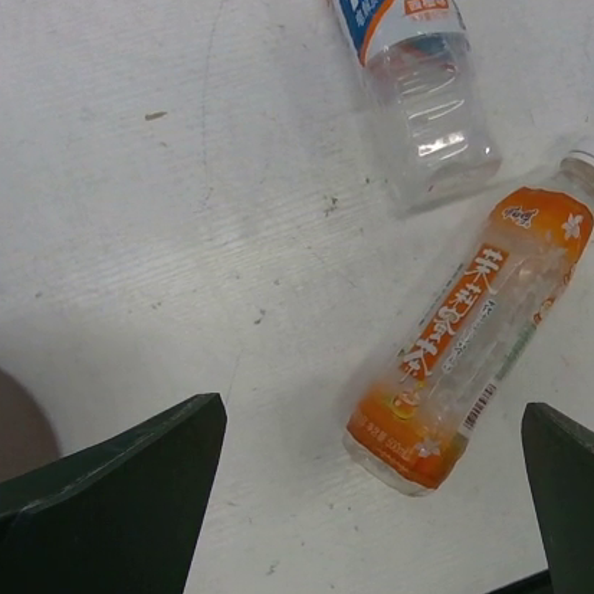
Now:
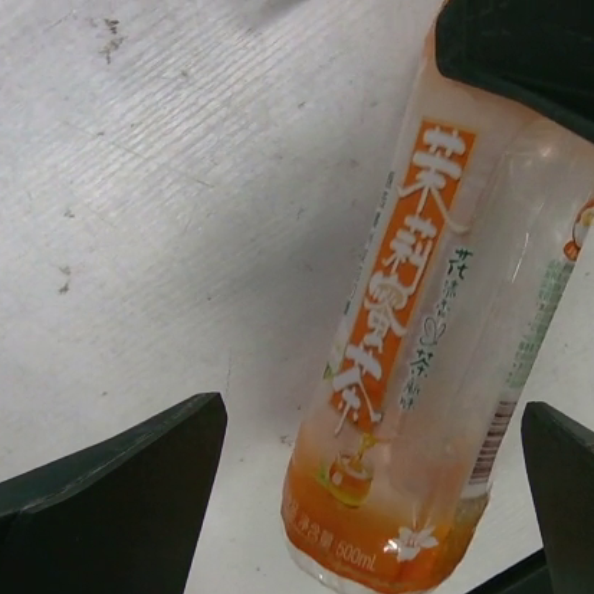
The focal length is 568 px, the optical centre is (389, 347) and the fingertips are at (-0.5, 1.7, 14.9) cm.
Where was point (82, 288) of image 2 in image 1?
[267, 323]
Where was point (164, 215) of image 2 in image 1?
[326, 296]
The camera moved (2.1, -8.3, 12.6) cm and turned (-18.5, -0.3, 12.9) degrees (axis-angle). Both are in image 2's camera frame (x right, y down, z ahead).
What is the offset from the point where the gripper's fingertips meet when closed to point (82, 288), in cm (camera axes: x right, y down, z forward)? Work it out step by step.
Same point in image 1: (267, 323)
Lens distortion: small
Without the rotation = (267, 323) rotated by (18.5, 0.3, -12.9) degrees = (239, 162)
Shift in x = 239 − 82 = 157 px
Pixels from centre = 239 − 389 = -150 px
Depth = (focal length × move right − pixels from centre × move ahead) ÷ shift = (568 × 2.1 − (-150) × 12.6) ÷ 157 = (1192.8 − (-1890)) ÷ 157 = 3082.8 ÷ 157 = 19.6 cm
Right of the camera = (x − centre x) × depth ÷ focal length = (82 − 389) × 19.6 ÷ 568 = -10.6 cm
Down from the camera = (y − centre y) × depth ÷ focal length = (288 − 347) × 19.6 ÷ 568 = -2.0 cm
Offset = (right, down, depth) − fingertips = (-10.6, -2.0, 19.6) − (-0.5, 1.7, 14.9) = (-10.1, -3.7, 4.7) cm
Between the fingers? no
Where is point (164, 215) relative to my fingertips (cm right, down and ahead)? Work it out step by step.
Same point in image 1: (326, 296)
Lens distortion: small
Without the rotation = (326, 296) rotated by (18.5, 0.3, -12.9) degrees = (292, 117)
Shift in x = 292 − 164 = 128 px
Pixels from centre = 292 − 389 = -97 px
Depth = (focal length × move right − pixels from centre × move ahead) ÷ shift = (568 × 2.1 − (-97) × 12.6) ÷ 128 = (1192.8 − (-1222.2)) ÷ 128 = 2415 ÷ 128 = 18.9 cm
Right of the camera = (x − centre x) × depth ÷ focal length = (164 − 389) × 18.9 ÷ 568 = -7.5 cm
Down from the camera = (y − centre y) × depth ÷ focal length = (215 − 347) × 18.9 ÷ 568 = -4.4 cm
Offset = (right, down, depth) − fingertips = (-7.5, -4.4, 18.9) − (-0.5, 1.7, 14.9) = (-7.0, -6.1, 4.0) cm
Between the fingers? no
